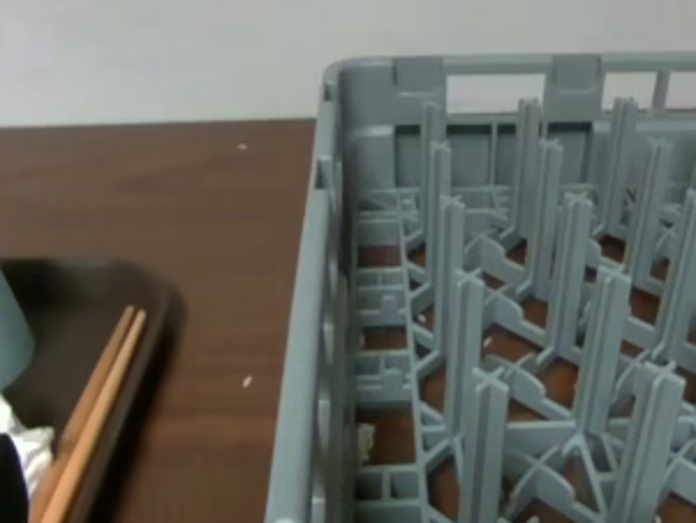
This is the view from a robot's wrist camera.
camera-to-point (526, 47) distance: 0.571 meters
viewer distance to point (52, 153): 0.577 meters
true distance point (52, 153) to point (135, 350): 0.278 meters
point (135, 350) camera range: 0.360 meters
point (283, 144) distance to camera: 0.569 meters
depth at point (537, 116): 0.402 meters
